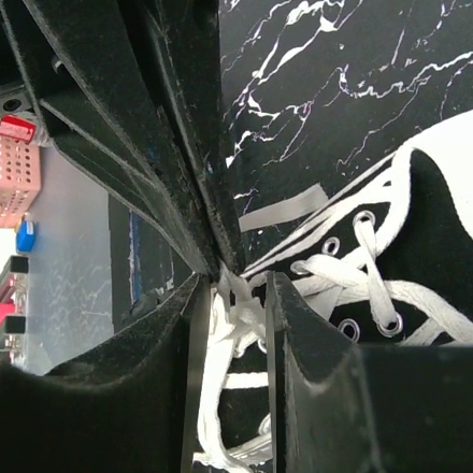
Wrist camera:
Prompt: What is the lateral distance, with direction, from the gripper tips to the sneaker @ (470, 233) in millimeters?
Response: right by 73

Prompt: If the hand keeps moving straight where it points, how far until the fingertips are level with the sneaker @ (470, 233) in millimeters? Leave out the unit.
Response: 8

